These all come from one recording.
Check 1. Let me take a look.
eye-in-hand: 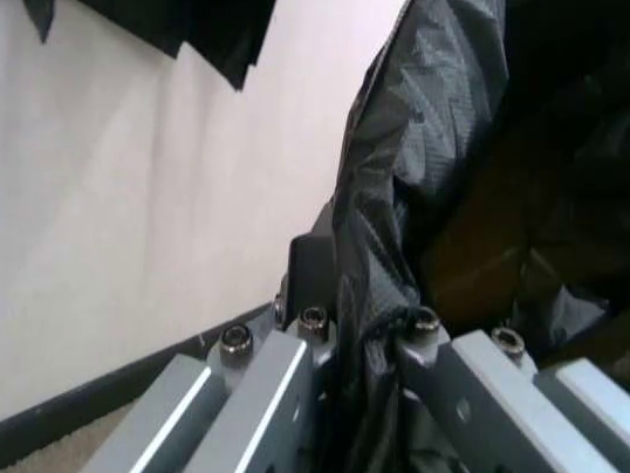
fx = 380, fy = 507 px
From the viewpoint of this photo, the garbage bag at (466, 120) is twelve centimetres away.
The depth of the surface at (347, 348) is ten centimetres.
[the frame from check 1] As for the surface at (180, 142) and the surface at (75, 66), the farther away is the surface at (180, 142).
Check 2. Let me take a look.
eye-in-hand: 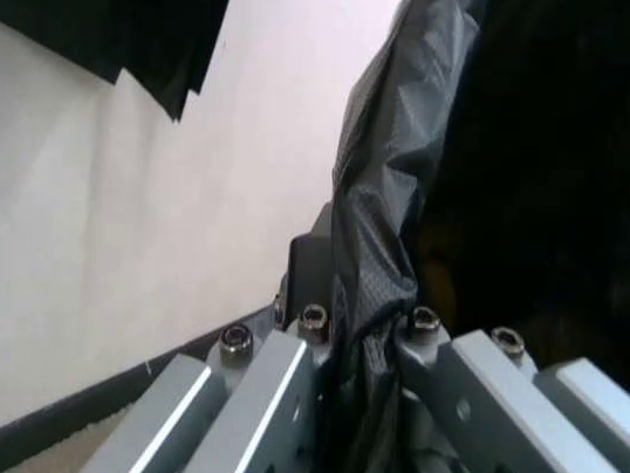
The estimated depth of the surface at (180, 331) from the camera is sixty-five centimetres.
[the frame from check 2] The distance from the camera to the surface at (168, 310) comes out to sixty centimetres.
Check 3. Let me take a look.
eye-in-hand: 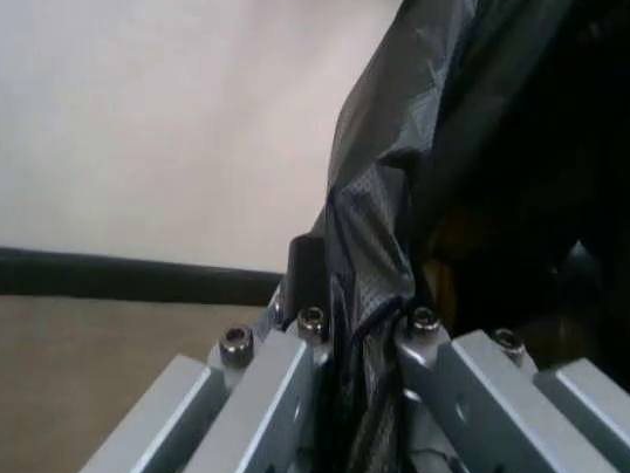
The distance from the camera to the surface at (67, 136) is thirty-two centimetres.
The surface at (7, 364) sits thirty-five centimetres from the camera.
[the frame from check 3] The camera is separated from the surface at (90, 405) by thirty-eight centimetres.
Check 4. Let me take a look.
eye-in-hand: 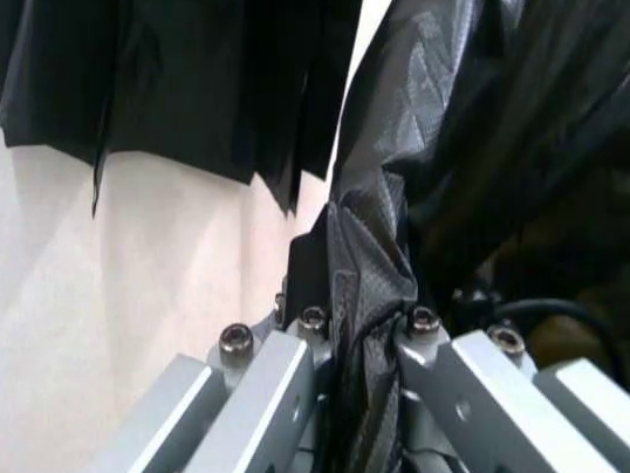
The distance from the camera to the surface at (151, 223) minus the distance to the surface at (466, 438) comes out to thirty centimetres.
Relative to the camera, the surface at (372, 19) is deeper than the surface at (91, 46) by fourteen centimetres.
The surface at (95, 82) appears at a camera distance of twenty-nine centimetres.
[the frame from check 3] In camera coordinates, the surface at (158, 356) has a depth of forty-four centimetres.
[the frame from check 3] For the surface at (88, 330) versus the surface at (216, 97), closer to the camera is the surface at (216, 97).
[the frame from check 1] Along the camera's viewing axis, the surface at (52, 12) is twenty-two centimetres out.
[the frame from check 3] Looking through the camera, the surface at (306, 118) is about forty-one centimetres away.
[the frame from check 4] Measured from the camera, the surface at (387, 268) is ten centimetres away.
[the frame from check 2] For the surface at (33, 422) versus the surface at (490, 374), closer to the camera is the surface at (490, 374).
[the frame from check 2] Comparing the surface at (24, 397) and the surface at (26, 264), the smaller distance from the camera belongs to the surface at (26, 264).
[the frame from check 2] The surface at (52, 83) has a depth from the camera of thirty-four centimetres.
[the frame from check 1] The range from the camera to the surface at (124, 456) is six centimetres.
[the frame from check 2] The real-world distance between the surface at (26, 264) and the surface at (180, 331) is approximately twenty-nine centimetres.
